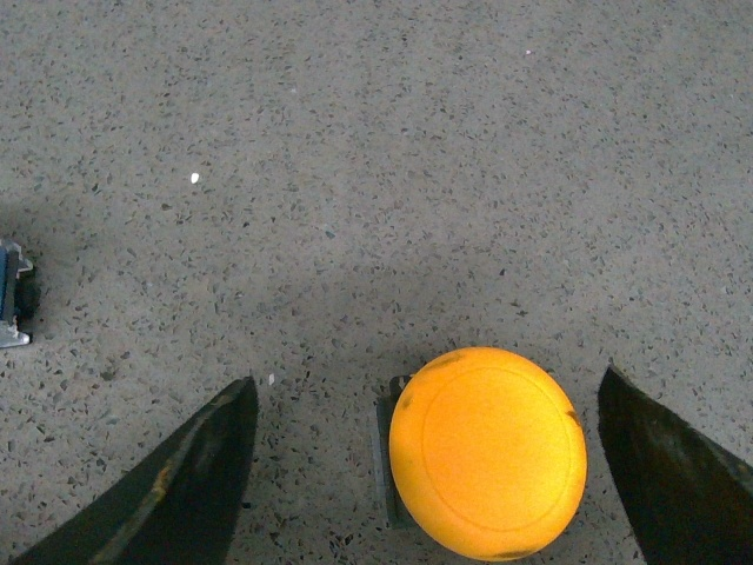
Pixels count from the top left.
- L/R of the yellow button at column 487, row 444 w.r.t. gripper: right
